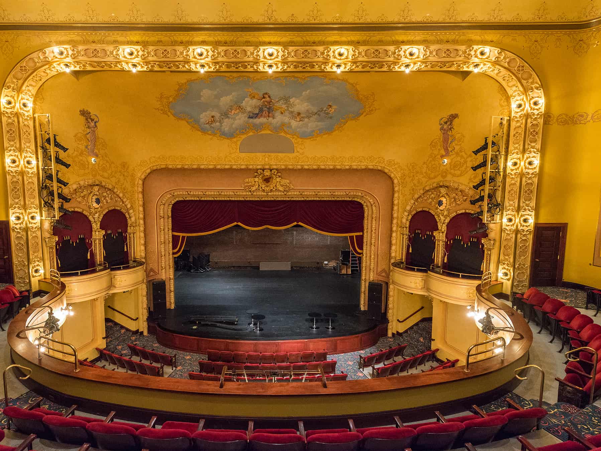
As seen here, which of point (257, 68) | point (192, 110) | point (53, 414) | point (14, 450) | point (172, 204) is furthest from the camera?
point (172, 204)

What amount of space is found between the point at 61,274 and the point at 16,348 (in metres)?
5.68

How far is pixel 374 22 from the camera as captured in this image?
8.59m

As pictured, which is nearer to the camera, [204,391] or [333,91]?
[204,391]

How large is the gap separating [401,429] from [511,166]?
340 inches

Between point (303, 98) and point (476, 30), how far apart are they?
476cm

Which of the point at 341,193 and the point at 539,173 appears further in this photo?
the point at 341,193

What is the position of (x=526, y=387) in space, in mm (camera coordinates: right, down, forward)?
(3303, 2394, 5272)

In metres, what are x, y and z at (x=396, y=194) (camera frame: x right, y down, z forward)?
(3.45, -1.14, 12.56)

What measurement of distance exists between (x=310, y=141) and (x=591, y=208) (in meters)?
7.90

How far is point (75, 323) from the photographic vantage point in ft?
32.7

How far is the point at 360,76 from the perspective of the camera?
393 inches

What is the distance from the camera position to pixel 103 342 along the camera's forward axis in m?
10.9

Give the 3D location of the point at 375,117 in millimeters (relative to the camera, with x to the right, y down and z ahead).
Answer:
(2407, -3583, 11277)

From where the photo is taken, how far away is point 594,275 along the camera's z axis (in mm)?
9312

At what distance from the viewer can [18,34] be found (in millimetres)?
8054

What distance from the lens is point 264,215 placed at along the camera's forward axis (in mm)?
12936

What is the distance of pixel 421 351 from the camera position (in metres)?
12.2

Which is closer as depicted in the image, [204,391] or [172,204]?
[204,391]

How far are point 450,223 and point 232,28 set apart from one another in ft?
30.7

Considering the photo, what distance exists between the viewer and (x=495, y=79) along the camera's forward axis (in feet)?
31.9

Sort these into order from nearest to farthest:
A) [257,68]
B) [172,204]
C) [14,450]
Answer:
[14,450], [257,68], [172,204]

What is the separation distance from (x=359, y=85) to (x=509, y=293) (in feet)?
24.7
